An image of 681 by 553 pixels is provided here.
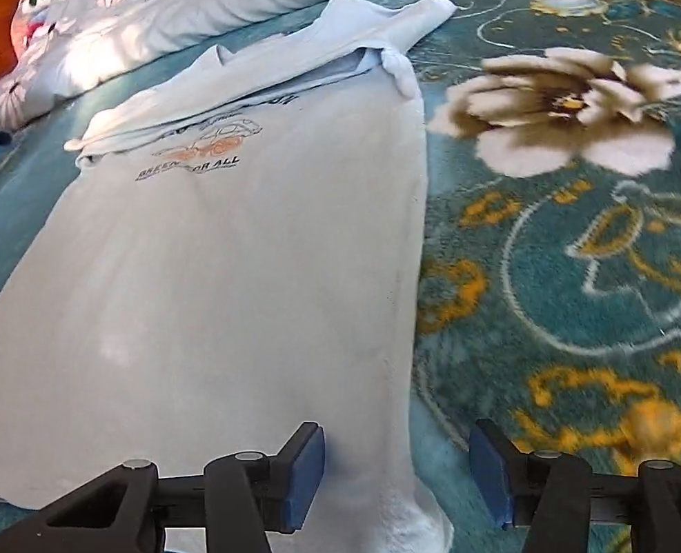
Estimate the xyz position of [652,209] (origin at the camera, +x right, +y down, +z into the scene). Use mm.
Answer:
(134, -31, 193)

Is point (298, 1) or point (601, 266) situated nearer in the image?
point (601, 266)

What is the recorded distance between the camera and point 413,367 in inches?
7.26

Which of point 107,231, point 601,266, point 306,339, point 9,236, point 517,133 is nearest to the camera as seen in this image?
point 601,266

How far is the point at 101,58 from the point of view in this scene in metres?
0.683

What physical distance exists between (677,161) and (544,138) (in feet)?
0.237

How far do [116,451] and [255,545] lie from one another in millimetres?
167

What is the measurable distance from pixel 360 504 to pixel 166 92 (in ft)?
1.569

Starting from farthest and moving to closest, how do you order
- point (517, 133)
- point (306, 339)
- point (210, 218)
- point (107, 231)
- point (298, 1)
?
1. point (298, 1)
2. point (107, 231)
3. point (210, 218)
4. point (517, 133)
5. point (306, 339)

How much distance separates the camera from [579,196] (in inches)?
8.37

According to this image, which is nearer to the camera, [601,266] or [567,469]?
[567,469]

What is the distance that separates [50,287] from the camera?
12.42 inches

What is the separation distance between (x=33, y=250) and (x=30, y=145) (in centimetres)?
39.7

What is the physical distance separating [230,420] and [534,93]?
0.822ft

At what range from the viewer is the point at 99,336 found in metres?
0.257

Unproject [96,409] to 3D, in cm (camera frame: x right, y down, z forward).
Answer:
(-11.9, 6.1, 22.3)

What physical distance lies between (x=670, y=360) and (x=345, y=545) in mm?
123

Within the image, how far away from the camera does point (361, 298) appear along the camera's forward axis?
0.215 meters

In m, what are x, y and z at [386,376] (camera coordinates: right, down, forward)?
(0.016, 0.036, 0.183)

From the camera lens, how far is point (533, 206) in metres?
0.218

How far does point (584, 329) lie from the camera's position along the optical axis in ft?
0.554

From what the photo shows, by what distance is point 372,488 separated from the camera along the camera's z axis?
0.144 metres
